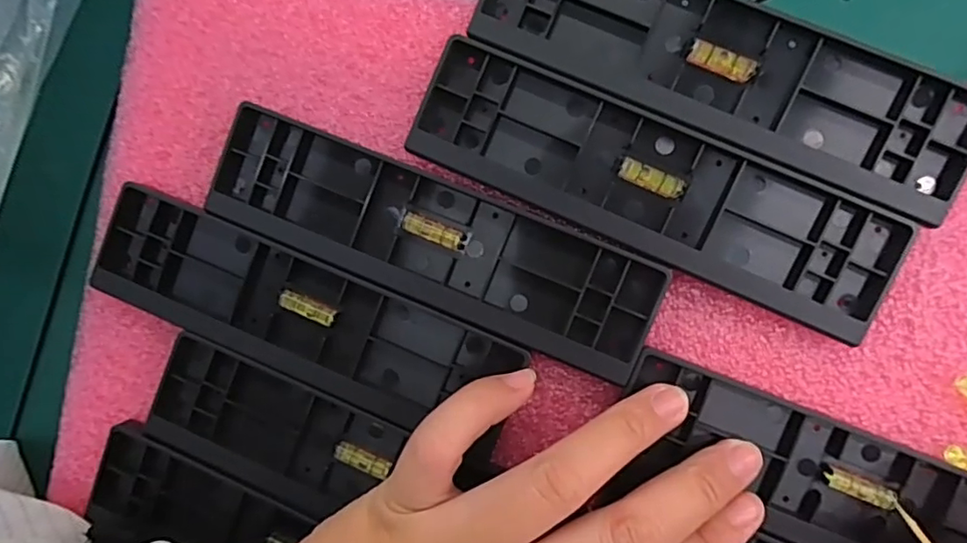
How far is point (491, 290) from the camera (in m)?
0.191
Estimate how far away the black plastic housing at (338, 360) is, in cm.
20.0
